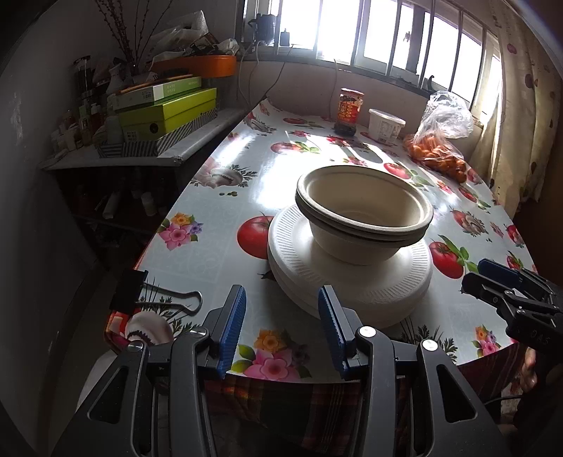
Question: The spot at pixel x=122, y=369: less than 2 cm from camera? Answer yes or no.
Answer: No.

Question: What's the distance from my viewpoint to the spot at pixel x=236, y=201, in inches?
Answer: The depth is 10.9 in.

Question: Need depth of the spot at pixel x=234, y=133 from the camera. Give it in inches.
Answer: I'd estimate 16.0 in.

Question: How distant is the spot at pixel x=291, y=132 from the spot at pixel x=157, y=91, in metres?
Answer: About 0.345 m.

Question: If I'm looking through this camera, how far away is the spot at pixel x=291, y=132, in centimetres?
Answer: 50.4 cm.

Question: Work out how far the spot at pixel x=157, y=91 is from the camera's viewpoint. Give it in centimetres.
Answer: 33.7 cm from the camera.

